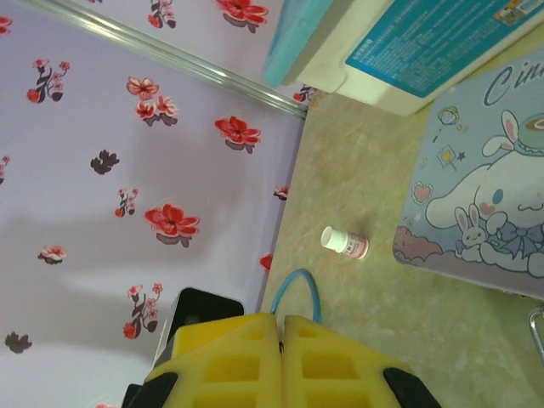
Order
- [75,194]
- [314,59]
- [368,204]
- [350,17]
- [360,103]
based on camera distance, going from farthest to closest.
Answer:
[75,194] → [360,103] → [368,204] → [314,59] → [350,17]

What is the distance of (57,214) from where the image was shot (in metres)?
0.65

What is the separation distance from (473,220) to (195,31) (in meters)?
0.73

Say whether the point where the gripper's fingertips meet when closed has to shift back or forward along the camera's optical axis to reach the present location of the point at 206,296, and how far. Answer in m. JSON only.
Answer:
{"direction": "forward", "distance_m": 0.104}

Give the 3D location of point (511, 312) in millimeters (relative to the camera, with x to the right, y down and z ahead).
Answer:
(158, 72, 218)

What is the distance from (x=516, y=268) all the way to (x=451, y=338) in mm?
130

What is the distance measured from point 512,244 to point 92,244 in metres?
0.70

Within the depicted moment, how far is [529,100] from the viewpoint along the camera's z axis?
0.557 ft

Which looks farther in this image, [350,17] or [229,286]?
[229,286]

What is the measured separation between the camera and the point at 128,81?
76.1cm

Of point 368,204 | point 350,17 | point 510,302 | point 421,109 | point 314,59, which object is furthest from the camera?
point 368,204

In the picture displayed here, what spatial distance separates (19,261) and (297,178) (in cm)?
56.3

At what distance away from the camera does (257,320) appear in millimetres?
87

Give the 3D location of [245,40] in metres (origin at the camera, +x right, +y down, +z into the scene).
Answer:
(-0.064, -0.359, 0.720)

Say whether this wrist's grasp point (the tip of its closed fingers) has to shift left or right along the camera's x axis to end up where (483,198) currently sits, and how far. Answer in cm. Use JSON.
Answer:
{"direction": "right", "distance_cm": 11.2}

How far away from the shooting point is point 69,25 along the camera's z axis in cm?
74.0

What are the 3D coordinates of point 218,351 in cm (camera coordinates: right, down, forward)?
(-1.2, 3.2, 7.2)

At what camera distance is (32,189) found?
0.65 metres

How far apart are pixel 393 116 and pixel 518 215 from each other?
0.31 m

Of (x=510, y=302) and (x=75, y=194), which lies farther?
(x=75, y=194)

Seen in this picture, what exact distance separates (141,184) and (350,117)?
461 millimetres

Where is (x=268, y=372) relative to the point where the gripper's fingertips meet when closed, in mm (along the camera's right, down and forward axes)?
(-3, -4, -29)

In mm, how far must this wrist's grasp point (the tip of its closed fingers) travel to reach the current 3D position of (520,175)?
147

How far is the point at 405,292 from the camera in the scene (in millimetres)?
312

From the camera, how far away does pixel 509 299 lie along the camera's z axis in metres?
0.22

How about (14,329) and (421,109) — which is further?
(14,329)

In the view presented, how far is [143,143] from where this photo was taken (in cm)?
74.3
